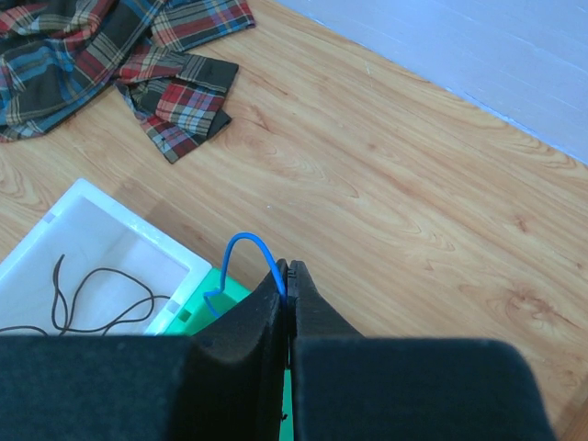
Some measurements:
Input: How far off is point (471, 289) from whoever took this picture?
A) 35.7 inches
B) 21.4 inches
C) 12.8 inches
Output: C
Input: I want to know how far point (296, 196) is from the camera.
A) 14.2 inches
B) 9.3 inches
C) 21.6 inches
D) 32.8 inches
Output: A
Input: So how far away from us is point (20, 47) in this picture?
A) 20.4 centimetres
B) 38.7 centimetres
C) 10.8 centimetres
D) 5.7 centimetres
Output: B
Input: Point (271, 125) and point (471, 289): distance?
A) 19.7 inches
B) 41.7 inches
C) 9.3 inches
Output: C
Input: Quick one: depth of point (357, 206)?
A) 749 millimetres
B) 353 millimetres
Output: B
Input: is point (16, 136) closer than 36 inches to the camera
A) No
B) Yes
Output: B
